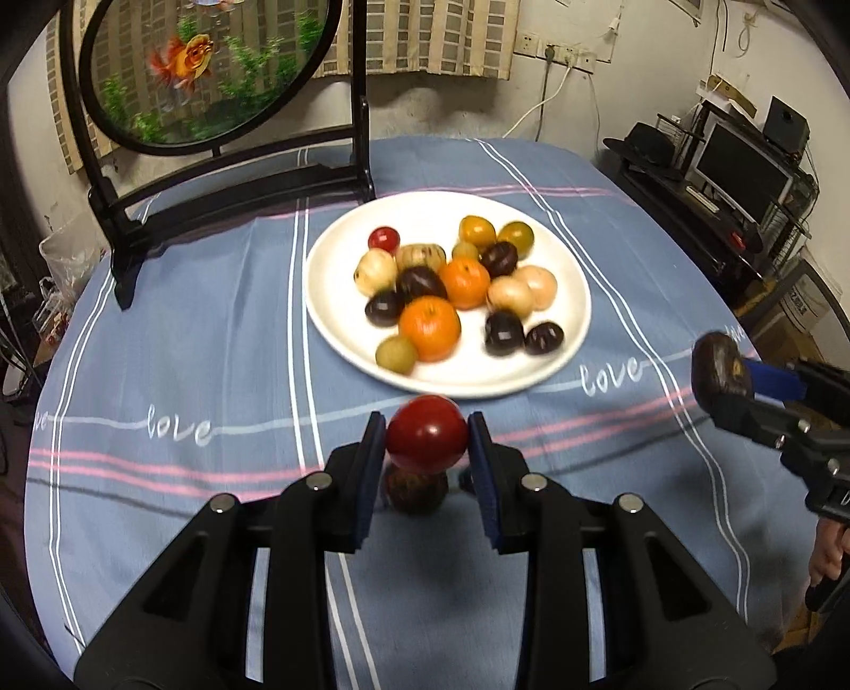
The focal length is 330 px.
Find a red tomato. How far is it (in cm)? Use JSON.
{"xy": [426, 434], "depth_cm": 11.0}
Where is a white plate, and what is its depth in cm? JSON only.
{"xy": [423, 216], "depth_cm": 34.5}
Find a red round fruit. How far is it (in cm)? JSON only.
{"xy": [385, 238], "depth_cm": 30.1}
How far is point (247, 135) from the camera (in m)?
0.752
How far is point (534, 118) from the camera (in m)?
0.904
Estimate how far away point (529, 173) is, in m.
0.436
